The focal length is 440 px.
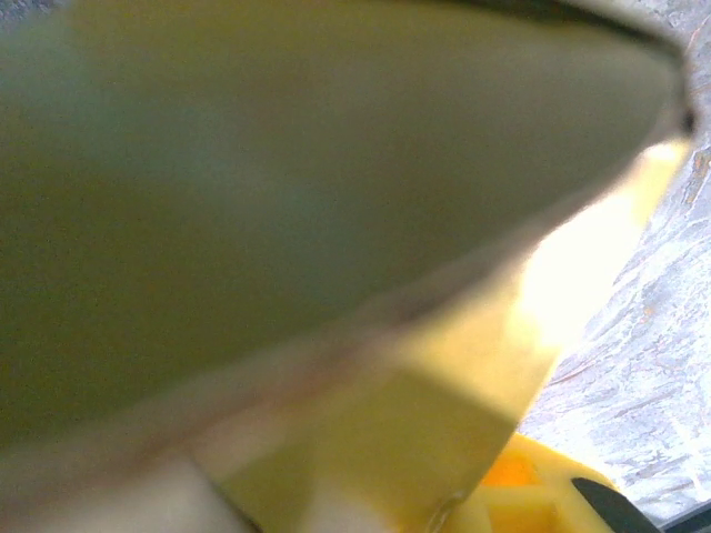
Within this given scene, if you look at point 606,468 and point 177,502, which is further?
point 606,468

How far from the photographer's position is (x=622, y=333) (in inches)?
8.96

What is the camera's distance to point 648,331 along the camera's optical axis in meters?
0.224

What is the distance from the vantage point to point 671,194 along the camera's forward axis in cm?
17.0

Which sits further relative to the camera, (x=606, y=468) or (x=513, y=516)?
(x=606, y=468)

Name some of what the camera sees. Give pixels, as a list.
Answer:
- blurred box panel (333, 222)

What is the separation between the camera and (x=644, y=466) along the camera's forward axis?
32.5 centimetres

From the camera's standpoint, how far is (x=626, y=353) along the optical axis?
0.781ft

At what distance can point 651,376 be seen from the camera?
250mm

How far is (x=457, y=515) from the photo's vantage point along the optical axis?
0.055 m

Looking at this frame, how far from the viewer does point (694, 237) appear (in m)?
0.182

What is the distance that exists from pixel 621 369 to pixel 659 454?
0.388 feet

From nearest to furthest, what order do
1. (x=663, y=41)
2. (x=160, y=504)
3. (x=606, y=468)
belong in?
(x=160, y=504) < (x=663, y=41) < (x=606, y=468)

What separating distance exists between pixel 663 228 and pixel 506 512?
0.171 metres

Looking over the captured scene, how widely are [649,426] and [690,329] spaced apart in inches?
4.05

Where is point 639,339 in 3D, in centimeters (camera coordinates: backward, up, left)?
(-22.9, -3.9, -15.0)

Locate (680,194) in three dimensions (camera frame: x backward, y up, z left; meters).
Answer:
(-0.170, 0.029, -0.128)
